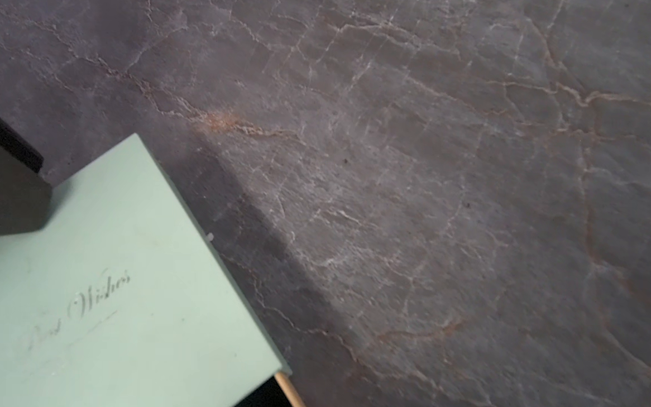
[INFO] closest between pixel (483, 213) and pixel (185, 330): pixel (185, 330)
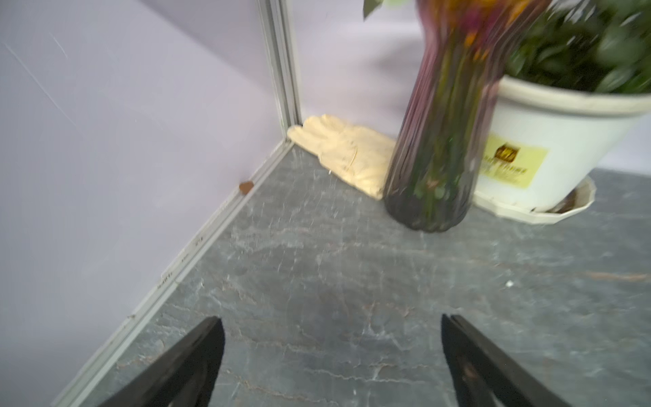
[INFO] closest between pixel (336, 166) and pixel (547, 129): pixel (547, 129)
